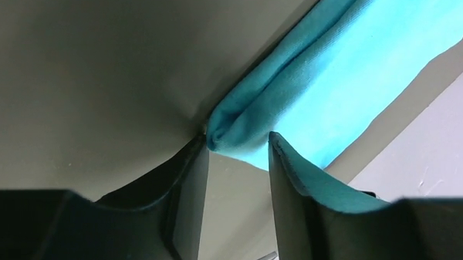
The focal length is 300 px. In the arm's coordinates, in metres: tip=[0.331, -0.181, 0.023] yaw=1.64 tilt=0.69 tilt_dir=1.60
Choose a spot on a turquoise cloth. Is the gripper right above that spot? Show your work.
Turquoise cloth: pixel (404, 5)
Spot straight below the gripper: (236, 138)
Gap right in the picture ≈ 0.113 m
Gap up in the picture ≈ 0.031 m
Picture right, in the arm's axes = (cos(yaw), sin(yaw)) = (cos(1.64), sin(1.64)) = (-0.069, 0.998)
Picture up, in the arm's axes = (-sin(yaw), cos(yaw)) = (-0.998, -0.069)
Move = gap right × picture right + gap up × picture up = 0.113 × (-0.069, 0.998) + 0.031 × (-0.998, -0.069) = (-0.039, 0.111) m
New position = tip + move = (0.331, -0.181) + (-0.039, 0.111) = (0.292, -0.070) m
Distance to move = √((-0.039)² + 0.111²) = 0.118 m
Lined up (within 0.02 m)? 0.118 ≥ 0.02, so no
